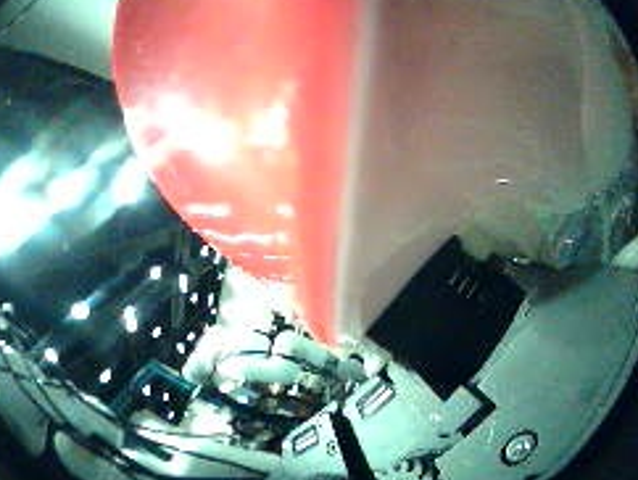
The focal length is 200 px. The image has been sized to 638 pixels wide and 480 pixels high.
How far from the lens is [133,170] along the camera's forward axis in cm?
186.2

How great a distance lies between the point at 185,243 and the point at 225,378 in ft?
14.05

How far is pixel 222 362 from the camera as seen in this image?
0.53 meters

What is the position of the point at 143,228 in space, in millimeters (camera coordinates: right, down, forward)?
(-3017, -96, 2720)

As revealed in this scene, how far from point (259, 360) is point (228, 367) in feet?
0.36

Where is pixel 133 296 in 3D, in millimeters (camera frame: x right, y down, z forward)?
(-3412, 1215, 2796)

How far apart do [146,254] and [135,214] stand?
2.703ft

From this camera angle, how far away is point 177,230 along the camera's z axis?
3538 millimetres

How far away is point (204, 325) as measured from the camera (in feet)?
18.24

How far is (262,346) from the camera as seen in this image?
0.54 meters

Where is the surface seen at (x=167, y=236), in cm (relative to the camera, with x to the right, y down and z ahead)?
(-295.5, 1.5, 331.1)

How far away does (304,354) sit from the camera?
559mm

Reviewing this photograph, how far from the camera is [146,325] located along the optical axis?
3247mm

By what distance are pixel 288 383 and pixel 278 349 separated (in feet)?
0.34

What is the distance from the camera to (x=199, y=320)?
524.2cm

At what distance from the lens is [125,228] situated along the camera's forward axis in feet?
7.71
